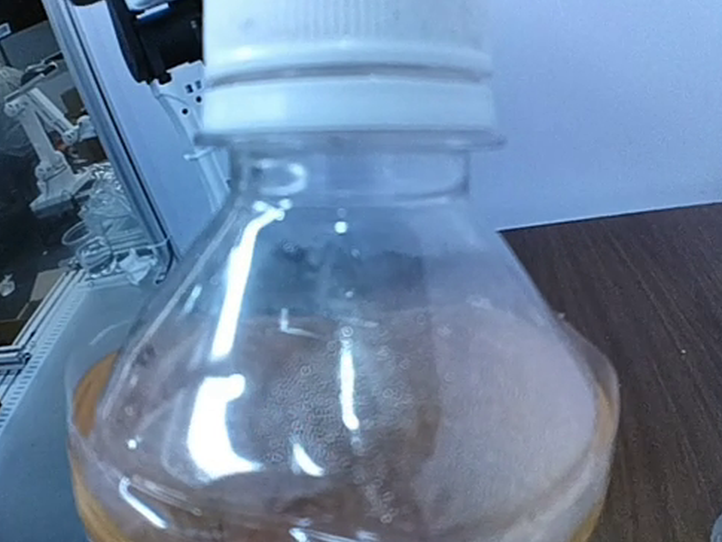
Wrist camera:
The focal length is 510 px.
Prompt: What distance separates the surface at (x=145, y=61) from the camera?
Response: 415 millimetres

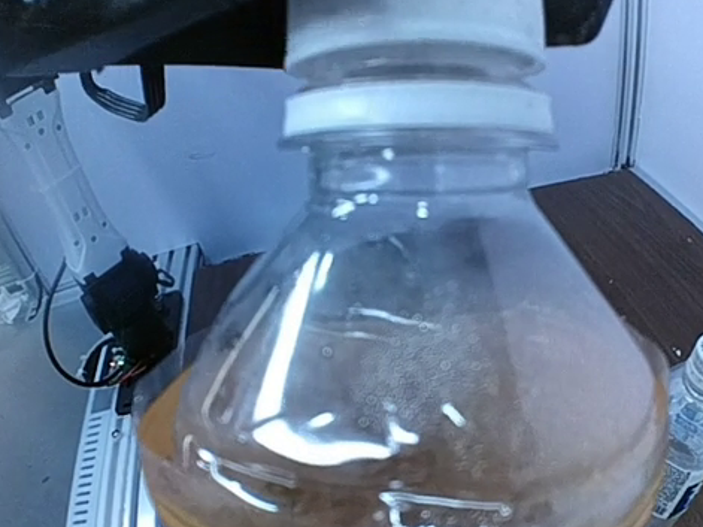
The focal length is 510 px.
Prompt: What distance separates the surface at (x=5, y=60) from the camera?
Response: 68 millimetres

